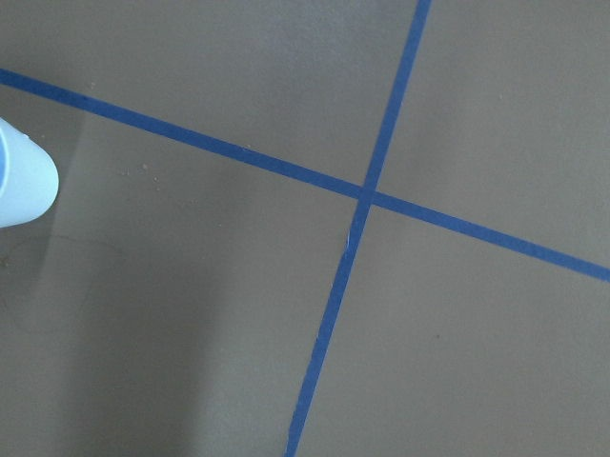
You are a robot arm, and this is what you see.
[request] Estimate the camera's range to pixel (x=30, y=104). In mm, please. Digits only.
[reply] 305
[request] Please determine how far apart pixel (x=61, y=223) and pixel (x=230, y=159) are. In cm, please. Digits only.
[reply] 12.6
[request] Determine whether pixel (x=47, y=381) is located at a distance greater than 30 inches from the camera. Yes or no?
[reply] No.
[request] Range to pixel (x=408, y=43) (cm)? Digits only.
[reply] 33.6
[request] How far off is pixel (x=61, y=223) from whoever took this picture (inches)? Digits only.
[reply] 12.1
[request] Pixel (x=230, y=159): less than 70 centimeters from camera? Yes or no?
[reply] Yes.
